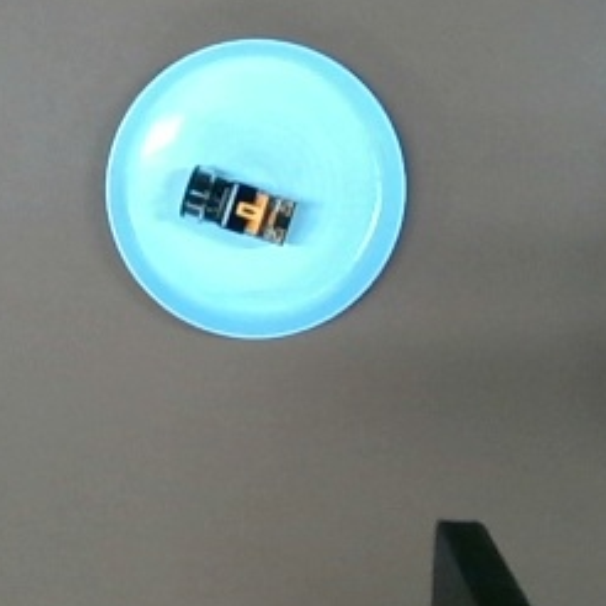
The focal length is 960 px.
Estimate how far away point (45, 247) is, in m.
0.617
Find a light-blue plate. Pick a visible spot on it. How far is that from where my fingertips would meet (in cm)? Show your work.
Where the fingertips would meet: at (152, 573), depth ~ 16.4 cm
Light-blue plate: at (257, 109), depth ~ 60.4 cm
Forward = object depth - fingertip depth = 60.4 - 16.4 = 44.0 cm
Right of the fingertips ~ 3.9 cm
Down from the fingertips ~ -12.7 cm
Total distance = sqrt(forward**2 + right**2 + down**2) = sqrt(44.0**2 + 3.9**2 + (-12.7)**2) = 46.0 cm
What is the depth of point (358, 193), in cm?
60.2
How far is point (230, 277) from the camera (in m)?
0.610
